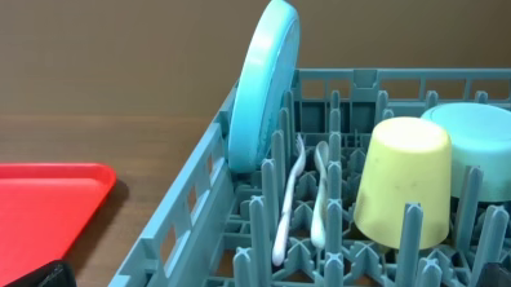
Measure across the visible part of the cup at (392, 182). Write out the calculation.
Actual span: about 6.6 cm
Edge pixels: (360, 182), (449, 184)
Span in the image = sqrt((449 - 360)^2 + (184 - 182)^2) = 89 px
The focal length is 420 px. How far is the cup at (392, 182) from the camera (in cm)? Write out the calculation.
Distance = focal length * actual span / span in the image = 420 * 6.6 / 89 = 31.1 cm
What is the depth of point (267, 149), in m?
0.408
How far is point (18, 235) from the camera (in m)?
0.405
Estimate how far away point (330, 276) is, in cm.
23.3
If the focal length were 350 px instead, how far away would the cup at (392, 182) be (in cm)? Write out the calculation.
Distance = focal length * actual span / span in the image = 350 * 6.6 / 89 = 26.0 cm
